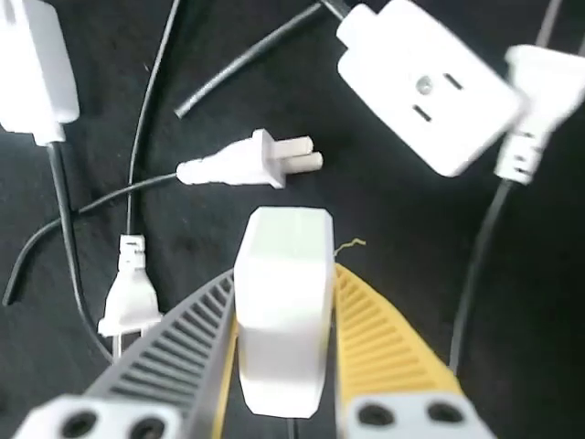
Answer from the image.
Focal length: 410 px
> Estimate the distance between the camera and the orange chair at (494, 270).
Not in frame
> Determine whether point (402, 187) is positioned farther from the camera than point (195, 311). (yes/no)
Yes
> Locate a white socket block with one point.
(281, 320)
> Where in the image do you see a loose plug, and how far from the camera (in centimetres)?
(240, 165), 14.5 centimeters
